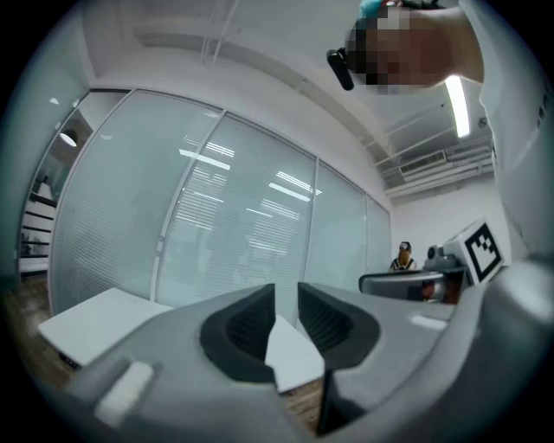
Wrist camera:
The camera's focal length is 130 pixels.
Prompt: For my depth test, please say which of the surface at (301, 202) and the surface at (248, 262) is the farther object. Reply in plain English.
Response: Probably the surface at (301, 202).

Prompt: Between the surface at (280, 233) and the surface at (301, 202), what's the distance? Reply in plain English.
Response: 39.6 cm

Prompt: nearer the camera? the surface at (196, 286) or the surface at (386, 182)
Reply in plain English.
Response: The surface at (196, 286) is nearer.

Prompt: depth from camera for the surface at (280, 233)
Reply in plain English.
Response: About 113.2 cm from the camera.

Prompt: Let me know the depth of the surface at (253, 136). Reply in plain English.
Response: Its depth is about 114.9 cm.

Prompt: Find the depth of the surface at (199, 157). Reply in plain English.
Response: About 87.6 cm from the camera.

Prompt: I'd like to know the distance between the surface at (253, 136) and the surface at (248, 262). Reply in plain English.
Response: About 117.7 cm.

